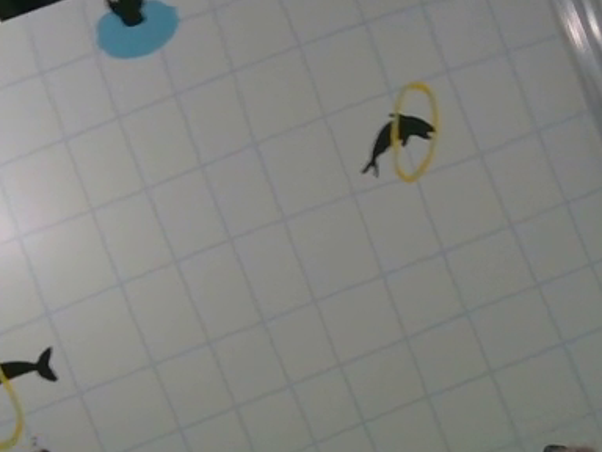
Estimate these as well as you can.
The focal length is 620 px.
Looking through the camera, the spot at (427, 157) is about 0.715 m away.
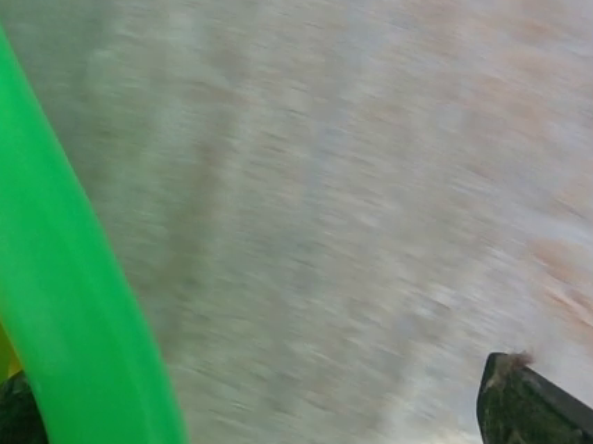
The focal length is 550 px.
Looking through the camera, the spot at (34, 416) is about 0.079 m away.
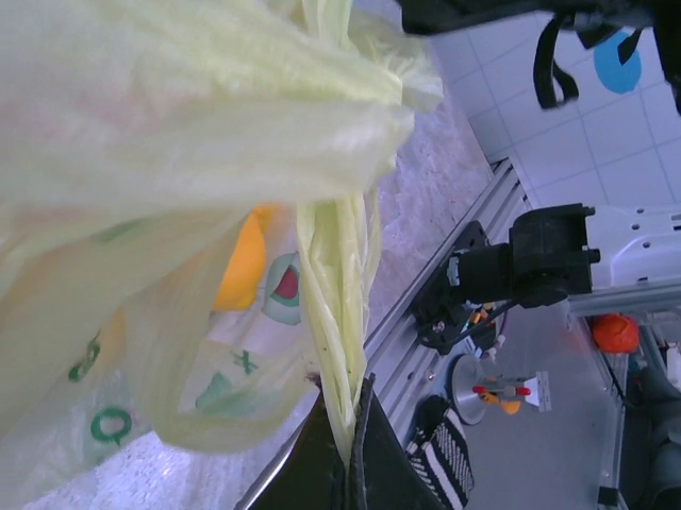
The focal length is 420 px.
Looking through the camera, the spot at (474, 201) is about 0.572 m away.
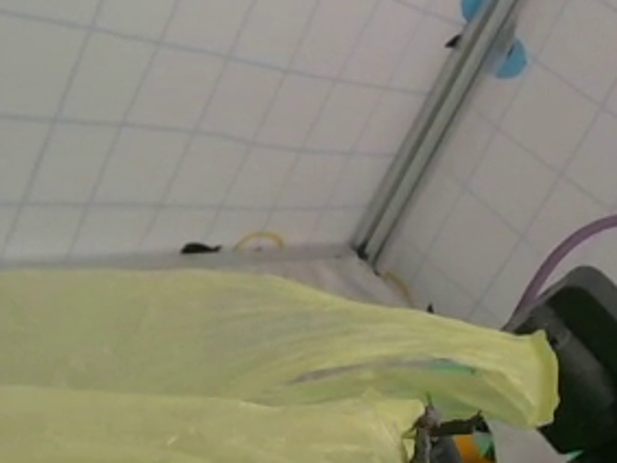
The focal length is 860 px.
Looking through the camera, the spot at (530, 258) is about 0.900 m away.
